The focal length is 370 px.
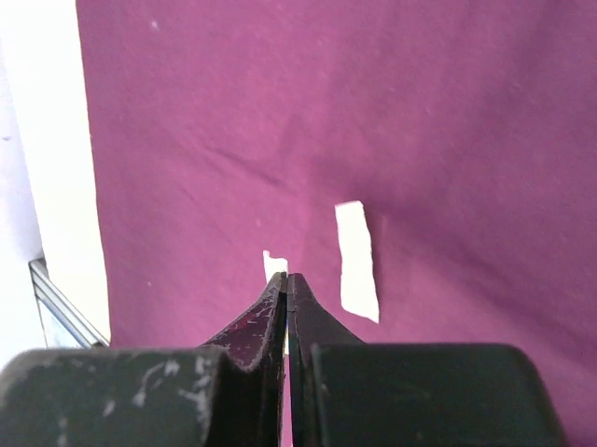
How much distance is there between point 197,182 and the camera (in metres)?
0.264

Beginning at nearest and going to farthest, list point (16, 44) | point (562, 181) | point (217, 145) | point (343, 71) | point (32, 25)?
point (562, 181), point (343, 71), point (217, 145), point (32, 25), point (16, 44)

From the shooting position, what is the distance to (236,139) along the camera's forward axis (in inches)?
8.94

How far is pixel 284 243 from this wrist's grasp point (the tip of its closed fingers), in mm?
81

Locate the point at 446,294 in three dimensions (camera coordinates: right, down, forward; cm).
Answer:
(7.1, 3.3, 17.4)

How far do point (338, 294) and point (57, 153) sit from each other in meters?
0.364

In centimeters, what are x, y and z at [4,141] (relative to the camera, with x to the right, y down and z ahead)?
(-40.2, -11.7, 49.3)

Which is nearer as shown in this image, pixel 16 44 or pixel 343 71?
pixel 343 71

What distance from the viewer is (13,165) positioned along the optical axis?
513 mm

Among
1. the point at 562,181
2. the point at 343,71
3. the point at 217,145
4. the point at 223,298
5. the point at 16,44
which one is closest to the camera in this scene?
the point at 562,181

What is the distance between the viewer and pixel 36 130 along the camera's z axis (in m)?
0.414

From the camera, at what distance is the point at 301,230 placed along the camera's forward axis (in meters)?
0.218

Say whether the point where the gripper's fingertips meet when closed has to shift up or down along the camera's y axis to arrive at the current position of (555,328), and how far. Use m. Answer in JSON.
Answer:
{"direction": "down", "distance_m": 0.022}

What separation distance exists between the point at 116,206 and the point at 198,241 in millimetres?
123

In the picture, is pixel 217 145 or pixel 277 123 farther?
pixel 217 145

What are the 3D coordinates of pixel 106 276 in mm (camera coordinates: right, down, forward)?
(-223, 57, 422)

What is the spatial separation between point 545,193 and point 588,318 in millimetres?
53

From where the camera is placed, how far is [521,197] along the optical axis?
0.467 feet

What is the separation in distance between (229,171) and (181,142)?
5.0cm

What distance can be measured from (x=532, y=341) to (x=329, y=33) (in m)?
0.166

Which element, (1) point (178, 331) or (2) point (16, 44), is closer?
(1) point (178, 331)

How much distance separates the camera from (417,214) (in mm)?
171

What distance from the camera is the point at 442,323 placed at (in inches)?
7.10

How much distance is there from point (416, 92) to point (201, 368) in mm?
152

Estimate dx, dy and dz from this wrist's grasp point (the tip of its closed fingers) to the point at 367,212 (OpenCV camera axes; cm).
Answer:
(3.9, -2.7, 3.8)

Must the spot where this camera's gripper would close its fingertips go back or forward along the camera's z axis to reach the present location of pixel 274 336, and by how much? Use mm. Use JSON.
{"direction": "back", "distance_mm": 64}

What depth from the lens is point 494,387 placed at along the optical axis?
0.032m
